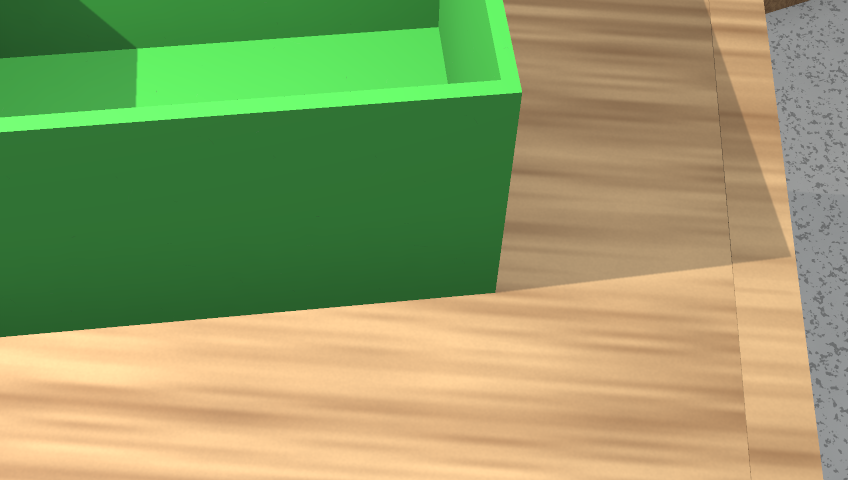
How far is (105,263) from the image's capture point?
9.73 inches

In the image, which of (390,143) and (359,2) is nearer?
(390,143)

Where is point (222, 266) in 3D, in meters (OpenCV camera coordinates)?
(-0.044, 0.006, 0.253)

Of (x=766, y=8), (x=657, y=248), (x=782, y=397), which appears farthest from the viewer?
(x=766, y=8)

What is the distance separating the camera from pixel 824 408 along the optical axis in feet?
4.398

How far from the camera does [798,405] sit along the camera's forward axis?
261 millimetres

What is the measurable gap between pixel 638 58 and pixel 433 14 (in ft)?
0.190

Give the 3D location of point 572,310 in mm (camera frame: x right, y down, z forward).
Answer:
(35, 17, 274)

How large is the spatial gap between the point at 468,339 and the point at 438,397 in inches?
0.65

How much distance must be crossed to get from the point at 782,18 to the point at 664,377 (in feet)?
5.048

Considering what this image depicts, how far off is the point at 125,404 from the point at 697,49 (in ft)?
0.591

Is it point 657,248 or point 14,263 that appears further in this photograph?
point 657,248

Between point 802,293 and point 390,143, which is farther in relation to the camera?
point 802,293

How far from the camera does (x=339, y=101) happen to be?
0.214 meters

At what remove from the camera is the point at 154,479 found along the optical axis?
0.249 metres

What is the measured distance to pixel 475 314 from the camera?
27.3 cm

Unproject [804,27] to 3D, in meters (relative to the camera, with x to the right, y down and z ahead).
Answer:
(0.553, -0.309, 1.678)

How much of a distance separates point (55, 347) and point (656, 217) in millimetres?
148

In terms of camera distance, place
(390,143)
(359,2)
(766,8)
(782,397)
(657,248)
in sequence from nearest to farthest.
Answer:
1. (390,143)
2. (782,397)
3. (657,248)
4. (359,2)
5. (766,8)

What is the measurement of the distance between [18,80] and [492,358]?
0.147m

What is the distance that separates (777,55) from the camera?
1.646 meters

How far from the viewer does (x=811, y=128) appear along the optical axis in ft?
5.160

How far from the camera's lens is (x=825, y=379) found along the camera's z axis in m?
1.361
